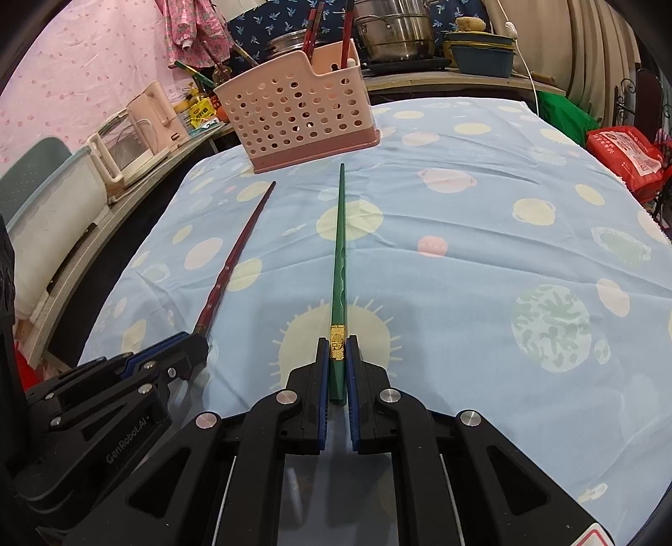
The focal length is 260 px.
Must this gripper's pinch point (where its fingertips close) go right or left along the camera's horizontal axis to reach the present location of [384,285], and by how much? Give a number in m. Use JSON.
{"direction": "right", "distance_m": 0.025}

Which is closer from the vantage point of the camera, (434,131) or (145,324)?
(145,324)

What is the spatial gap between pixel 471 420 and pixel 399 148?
0.927 feet

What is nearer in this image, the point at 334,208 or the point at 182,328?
the point at 182,328

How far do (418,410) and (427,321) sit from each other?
0.064 meters

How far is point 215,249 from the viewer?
0.234 m

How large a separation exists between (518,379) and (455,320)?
0.147ft

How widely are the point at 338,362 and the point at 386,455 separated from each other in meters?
0.048

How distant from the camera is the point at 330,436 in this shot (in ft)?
0.335

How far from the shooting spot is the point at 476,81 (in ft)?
1.510

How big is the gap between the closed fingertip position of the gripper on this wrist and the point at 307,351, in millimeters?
18

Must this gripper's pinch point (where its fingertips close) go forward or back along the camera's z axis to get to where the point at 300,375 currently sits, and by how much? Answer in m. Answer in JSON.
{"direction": "back", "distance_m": 0.037}

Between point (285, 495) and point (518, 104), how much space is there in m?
0.661

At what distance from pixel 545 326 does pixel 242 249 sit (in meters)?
0.229

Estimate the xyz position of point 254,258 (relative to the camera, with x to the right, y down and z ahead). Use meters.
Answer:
(-0.068, -0.019, 0.203)

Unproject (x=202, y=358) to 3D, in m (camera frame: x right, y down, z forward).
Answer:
(-0.085, 0.047, 0.143)

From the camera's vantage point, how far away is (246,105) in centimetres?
26.1

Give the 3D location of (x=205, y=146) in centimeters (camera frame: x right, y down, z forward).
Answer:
(-40.7, -41.8, 64.7)

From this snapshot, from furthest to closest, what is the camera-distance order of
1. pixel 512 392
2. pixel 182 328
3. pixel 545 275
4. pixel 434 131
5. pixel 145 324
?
pixel 434 131
pixel 145 324
pixel 182 328
pixel 545 275
pixel 512 392

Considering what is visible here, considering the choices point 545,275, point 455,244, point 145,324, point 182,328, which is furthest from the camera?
point 145,324

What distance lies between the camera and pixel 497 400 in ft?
0.294

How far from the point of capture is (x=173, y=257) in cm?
25.8

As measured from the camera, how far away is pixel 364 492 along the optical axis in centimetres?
8.2

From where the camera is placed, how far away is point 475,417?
0.062m

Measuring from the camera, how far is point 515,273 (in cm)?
12.5

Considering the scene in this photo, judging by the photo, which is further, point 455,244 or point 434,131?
point 434,131

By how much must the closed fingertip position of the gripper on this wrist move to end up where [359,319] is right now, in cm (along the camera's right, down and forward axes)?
(1.0, -1.7, 1.0)
